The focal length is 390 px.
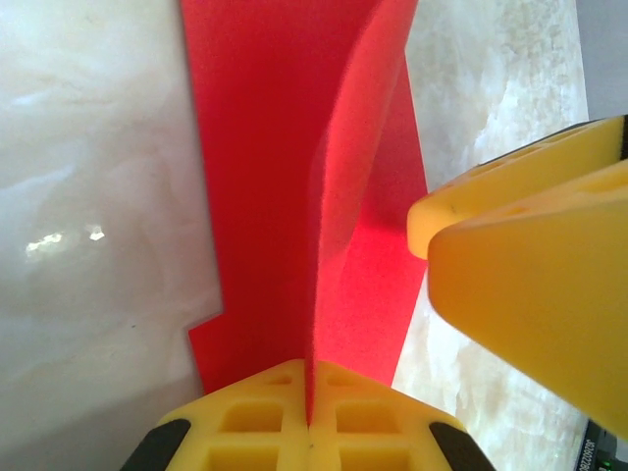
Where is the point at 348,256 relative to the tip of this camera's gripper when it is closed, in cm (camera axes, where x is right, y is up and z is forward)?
(1.2, 2.9, 2.4)

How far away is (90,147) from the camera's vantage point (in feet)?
0.227

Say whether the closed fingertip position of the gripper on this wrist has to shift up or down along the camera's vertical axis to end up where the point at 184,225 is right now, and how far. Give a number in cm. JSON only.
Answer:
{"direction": "up", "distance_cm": 3.7}

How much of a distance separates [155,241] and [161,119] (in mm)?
25

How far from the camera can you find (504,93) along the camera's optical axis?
0.729 ft

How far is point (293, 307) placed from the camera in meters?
0.098

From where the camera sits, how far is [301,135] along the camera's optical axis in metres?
0.102

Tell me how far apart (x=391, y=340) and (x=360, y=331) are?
0.056 ft

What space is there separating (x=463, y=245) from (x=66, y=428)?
7.4 cm

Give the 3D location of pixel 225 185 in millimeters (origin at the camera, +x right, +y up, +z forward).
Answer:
(-19, 12, 87)

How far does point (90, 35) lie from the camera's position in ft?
0.229

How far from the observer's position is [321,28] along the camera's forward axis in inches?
4.33

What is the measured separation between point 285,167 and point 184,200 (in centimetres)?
2.8

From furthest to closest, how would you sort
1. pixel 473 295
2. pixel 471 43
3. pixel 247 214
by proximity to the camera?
1. pixel 471 43
2. pixel 247 214
3. pixel 473 295

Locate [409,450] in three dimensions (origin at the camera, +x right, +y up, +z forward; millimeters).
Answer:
(15, -32, 57)

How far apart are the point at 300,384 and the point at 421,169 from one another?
101mm

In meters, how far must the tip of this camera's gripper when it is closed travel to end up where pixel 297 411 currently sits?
0.027

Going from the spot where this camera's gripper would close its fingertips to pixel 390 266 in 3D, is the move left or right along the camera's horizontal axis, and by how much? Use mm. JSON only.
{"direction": "right", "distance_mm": 27}

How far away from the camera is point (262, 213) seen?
0.093 meters

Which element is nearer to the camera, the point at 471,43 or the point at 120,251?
the point at 120,251

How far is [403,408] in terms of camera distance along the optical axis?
2.66 inches

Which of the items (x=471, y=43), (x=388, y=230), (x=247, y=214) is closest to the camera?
(x=247, y=214)

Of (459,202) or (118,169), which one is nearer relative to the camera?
(118,169)

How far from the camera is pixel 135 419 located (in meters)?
0.073

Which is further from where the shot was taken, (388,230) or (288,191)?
(388,230)

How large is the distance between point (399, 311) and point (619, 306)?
0.304 ft

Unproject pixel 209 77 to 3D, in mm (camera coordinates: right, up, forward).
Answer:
(-22, 36, 85)
